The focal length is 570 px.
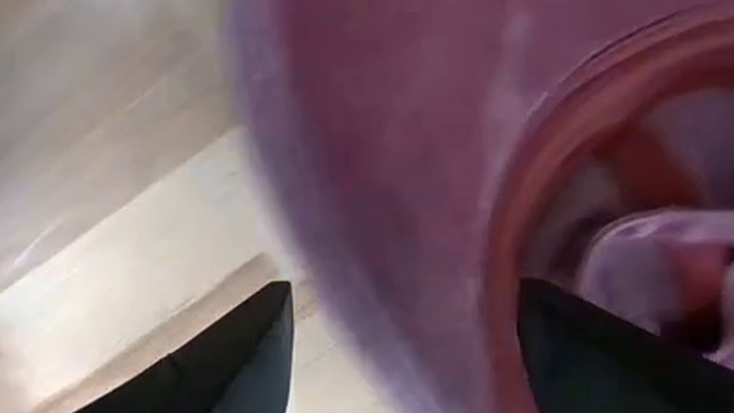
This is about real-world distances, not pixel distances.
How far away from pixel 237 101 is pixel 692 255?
0.128 m

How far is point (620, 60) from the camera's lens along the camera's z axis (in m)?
0.144

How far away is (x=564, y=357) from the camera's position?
0.286 ft

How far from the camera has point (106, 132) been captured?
12.4 cm

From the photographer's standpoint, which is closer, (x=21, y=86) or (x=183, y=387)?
(x=183, y=387)

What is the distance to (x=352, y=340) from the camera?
0.543 ft

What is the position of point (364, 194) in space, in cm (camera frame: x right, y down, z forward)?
(-0.1, -0.3, 14.7)

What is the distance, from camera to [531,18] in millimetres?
137

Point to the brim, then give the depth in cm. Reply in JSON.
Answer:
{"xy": [508, 234], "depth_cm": 16.0}

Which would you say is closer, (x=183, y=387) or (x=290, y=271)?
(x=183, y=387)

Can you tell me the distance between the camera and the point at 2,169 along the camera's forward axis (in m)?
0.123

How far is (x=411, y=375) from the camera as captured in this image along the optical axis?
0.173 metres

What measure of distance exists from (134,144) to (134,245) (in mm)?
26

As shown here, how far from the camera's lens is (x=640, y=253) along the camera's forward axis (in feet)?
0.520

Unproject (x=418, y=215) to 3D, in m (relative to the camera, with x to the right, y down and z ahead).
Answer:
(0.014, 0.002, 0.153)

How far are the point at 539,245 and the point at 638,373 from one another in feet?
0.307

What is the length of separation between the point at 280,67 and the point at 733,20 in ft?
0.374

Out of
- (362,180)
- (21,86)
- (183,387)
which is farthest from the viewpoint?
(362,180)
